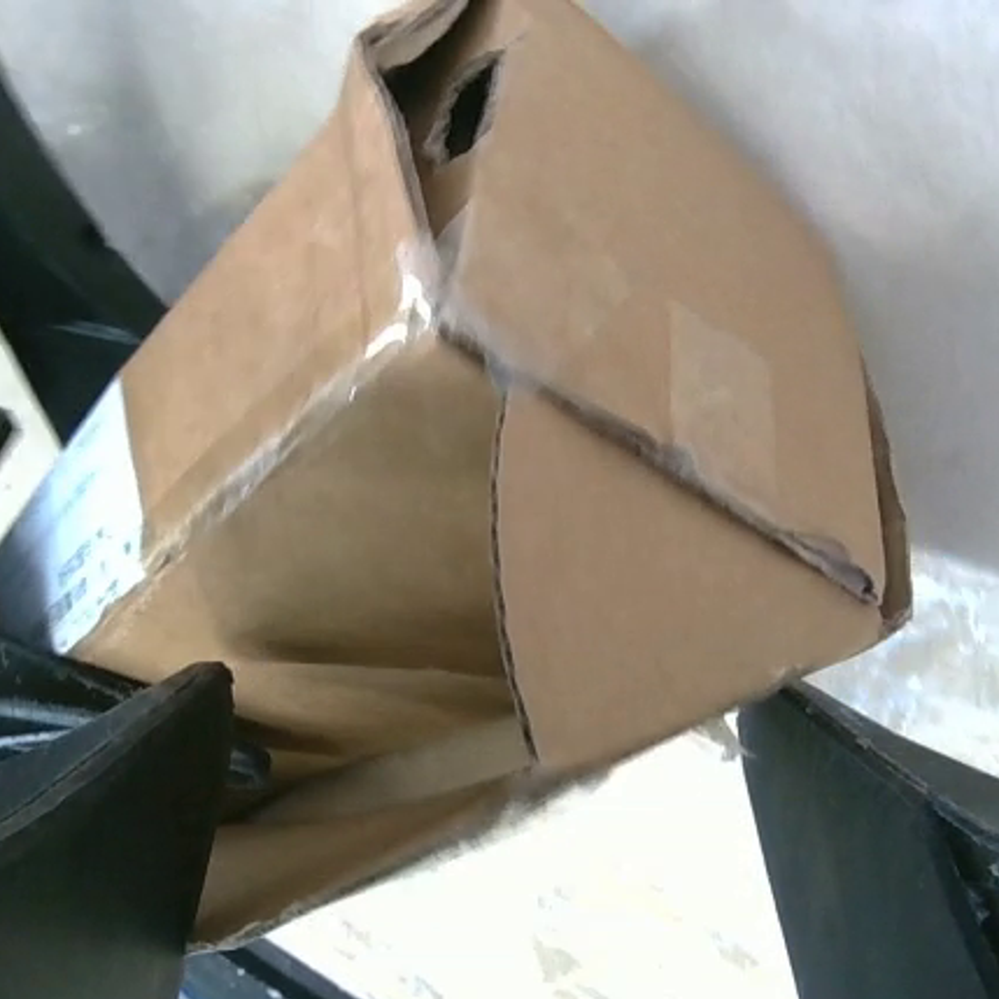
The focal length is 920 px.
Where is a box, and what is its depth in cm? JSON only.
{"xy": [567, 406], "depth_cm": 9.8}
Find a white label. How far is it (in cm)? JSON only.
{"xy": [66, 560], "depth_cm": 15.4}
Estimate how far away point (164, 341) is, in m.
0.140
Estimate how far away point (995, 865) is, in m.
0.073
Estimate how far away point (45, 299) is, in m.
0.182
